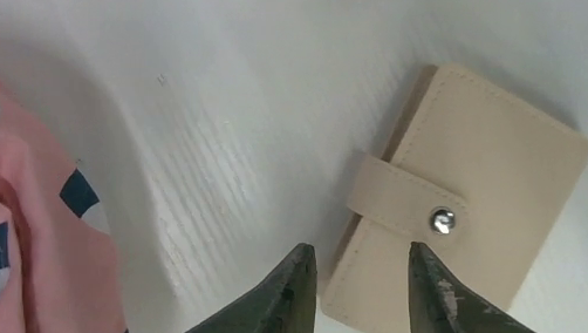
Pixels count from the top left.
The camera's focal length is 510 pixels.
Is pixel <398, 195> farther from the camera than pixel <428, 266>, or is it the other way around?
Answer:
Pixel <398, 195>, by depth.
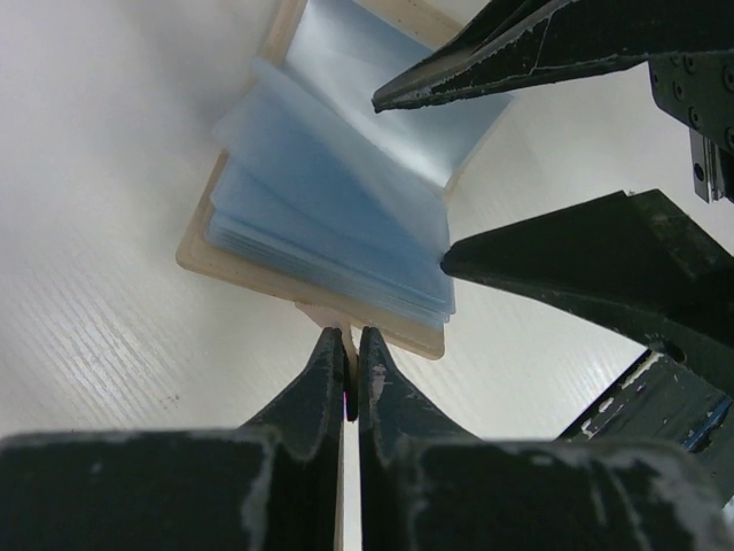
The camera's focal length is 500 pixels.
Is pixel <491, 107> farther from the camera than pixel <668, 93>, or is it the other way around?
Answer:
Pixel <491, 107>, by depth.
